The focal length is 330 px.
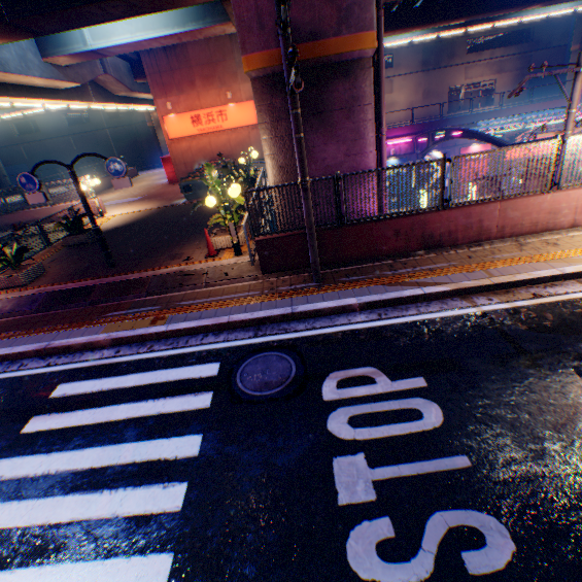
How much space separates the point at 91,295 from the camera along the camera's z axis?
9079 mm

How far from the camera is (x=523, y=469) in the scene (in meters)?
3.81

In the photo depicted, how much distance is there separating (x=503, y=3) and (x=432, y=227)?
27474 millimetres

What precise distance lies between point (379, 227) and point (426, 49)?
4799 centimetres

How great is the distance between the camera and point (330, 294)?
7.39 m

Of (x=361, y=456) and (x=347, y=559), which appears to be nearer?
(x=347, y=559)

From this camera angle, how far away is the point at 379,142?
9178mm

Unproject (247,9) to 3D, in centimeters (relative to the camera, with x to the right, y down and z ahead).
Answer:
(-99, -644, 726)

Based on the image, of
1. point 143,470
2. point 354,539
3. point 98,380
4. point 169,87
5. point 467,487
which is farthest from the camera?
point 169,87

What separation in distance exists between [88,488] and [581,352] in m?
7.31

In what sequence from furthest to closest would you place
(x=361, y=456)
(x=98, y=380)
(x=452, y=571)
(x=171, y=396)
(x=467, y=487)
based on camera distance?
1. (x=98, y=380)
2. (x=171, y=396)
3. (x=361, y=456)
4. (x=467, y=487)
5. (x=452, y=571)

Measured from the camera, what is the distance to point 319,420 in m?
4.77

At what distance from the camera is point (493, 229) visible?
828cm

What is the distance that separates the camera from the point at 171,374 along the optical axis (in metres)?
6.14

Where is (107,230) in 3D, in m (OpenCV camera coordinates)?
(-8.67, -2.90, 15.34)

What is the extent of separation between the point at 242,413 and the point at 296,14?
8.55 m

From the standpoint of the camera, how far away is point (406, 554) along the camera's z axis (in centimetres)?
330

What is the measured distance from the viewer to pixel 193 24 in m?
14.8

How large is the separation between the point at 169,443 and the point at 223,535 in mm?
1592

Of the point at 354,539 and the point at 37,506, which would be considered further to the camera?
the point at 37,506

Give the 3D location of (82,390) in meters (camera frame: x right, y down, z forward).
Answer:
(-3.85, 1.83, 6.11)

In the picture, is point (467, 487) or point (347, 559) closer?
point (347, 559)

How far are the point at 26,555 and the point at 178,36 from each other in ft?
63.6
